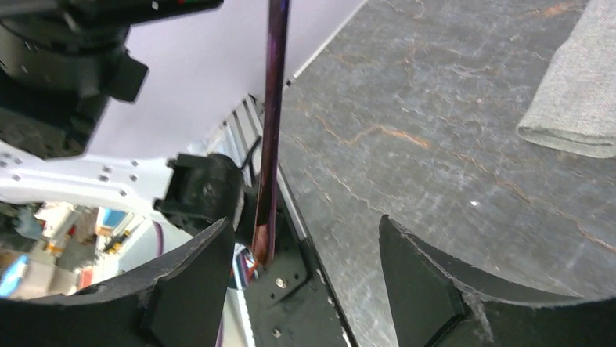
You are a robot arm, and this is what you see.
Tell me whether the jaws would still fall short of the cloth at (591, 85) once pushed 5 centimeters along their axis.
yes
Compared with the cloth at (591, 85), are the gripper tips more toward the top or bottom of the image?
bottom
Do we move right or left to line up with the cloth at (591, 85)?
right
